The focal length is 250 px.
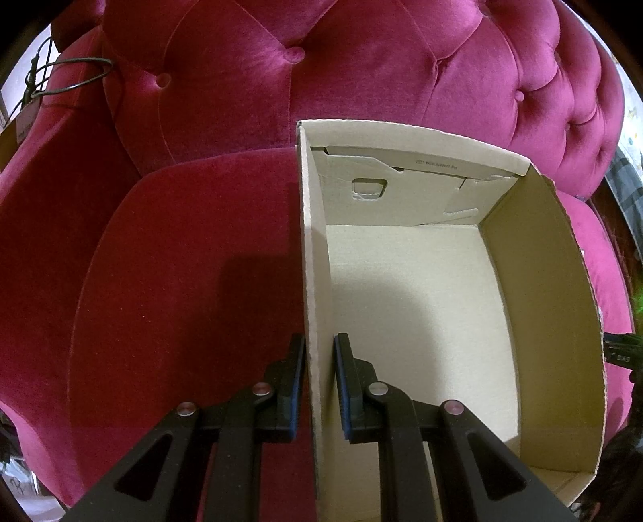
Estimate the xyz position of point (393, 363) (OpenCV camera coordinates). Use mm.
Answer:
(63, 72, 188)

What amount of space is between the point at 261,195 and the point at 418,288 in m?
0.196

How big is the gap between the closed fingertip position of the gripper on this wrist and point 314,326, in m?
0.043

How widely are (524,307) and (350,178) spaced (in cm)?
21.0

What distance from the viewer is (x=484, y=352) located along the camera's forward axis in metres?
0.189

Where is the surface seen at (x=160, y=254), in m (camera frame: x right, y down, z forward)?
(-0.170, -0.024, 0.230)

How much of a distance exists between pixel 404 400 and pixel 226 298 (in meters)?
0.178

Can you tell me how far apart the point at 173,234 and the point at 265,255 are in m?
0.117

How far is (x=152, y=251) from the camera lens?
0.231 metres

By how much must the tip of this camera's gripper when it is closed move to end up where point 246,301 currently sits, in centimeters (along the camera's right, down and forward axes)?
(-6.1, -1.3, 7.8)

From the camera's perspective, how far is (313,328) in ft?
0.296

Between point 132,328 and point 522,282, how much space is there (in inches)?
15.36

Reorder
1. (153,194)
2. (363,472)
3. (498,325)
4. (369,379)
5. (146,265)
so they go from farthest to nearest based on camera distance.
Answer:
1. (153,194)
2. (146,265)
3. (498,325)
4. (363,472)
5. (369,379)

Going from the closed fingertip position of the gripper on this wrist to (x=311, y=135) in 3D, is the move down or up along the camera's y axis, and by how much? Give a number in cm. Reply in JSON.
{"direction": "up", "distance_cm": 12.9}

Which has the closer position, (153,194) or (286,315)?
(286,315)

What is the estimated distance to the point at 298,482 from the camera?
0.143m

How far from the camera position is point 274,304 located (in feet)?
0.684

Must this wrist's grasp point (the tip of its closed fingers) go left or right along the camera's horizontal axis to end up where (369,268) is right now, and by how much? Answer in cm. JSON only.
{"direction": "right", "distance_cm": 4.8}

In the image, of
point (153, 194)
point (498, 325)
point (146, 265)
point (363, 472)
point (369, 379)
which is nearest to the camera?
point (369, 379)

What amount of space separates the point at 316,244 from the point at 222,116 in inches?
11.20

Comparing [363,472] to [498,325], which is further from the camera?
[498,325]

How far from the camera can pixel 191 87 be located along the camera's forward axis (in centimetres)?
22.1

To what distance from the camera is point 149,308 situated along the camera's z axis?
20.3cm

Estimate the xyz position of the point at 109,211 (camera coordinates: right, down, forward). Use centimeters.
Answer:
(-30.1, -9.5, 25.5)

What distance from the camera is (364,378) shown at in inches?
3.46

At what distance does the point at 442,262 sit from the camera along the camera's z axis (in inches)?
8.97

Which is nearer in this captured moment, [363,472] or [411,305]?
[363,472]
